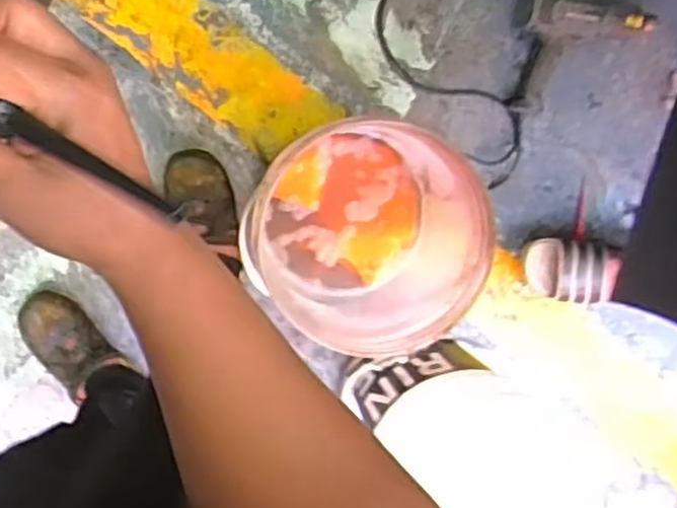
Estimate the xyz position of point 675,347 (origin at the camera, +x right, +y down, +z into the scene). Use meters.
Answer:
(0.579, 0.158, 1.440)

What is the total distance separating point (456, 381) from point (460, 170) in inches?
27.99

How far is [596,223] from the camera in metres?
1.37

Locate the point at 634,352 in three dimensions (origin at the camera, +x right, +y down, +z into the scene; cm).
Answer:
(51.3, 16.9, 144.2)

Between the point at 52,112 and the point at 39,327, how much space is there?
1.00 m

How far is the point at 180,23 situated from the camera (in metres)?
1.20

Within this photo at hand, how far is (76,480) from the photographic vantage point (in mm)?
688

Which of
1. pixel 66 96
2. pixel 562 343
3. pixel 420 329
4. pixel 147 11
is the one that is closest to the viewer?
pixel 66 96

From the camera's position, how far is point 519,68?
4.266 feet

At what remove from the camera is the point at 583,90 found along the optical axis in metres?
1.35

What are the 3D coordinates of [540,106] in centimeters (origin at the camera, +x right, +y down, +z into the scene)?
(33.3, -25.1, 132.2)

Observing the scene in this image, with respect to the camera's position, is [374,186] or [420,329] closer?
[420,329]

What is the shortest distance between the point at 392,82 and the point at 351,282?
0.35m

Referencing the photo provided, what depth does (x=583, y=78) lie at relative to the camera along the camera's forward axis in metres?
1.34

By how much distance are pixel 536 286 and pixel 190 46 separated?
719mm

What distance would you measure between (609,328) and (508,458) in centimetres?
33.5

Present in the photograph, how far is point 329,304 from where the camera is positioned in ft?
3.93

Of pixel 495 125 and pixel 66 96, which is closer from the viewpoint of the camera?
pixel 66 96

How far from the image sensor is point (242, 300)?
15.15 inches

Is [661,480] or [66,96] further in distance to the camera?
[661,480]

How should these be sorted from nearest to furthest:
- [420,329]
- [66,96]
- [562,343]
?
[66,96] → [420,329] → [562,343]

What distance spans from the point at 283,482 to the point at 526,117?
1.06 m

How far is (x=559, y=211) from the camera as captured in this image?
138.8cm
